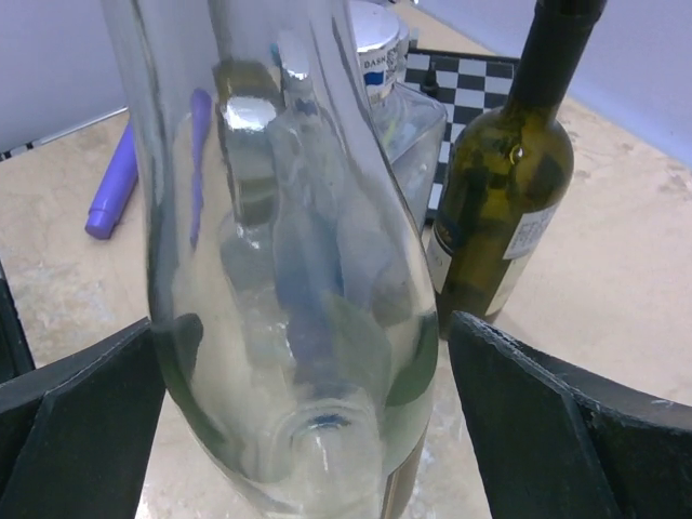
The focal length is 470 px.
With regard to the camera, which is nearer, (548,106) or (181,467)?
(548,106)

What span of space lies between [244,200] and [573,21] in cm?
19.4

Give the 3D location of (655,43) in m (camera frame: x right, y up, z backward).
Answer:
(0.354, 0.247, -0.562)

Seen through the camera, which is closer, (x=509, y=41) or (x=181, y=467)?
(x=181, y=467)

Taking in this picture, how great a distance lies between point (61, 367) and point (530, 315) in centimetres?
42.1

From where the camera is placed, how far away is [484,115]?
294mm

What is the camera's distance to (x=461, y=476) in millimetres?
365

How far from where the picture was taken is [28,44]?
559mm

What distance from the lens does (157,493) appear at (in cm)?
35.2

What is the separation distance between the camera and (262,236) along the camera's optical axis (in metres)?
0.11

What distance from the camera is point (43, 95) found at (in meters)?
0.61

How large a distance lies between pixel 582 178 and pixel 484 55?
0.777ft

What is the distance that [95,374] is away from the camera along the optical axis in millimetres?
102

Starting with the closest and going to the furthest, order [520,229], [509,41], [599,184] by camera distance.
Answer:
[520,229]
[599,184]
[509,41]

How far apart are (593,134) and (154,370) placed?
0.62 meters

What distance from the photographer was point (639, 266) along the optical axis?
484mm

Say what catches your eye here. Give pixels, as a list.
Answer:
- dark olive glass bottle (496, 184)

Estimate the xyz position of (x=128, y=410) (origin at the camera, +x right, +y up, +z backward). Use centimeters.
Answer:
(-5.6, -3.9, -11.5)
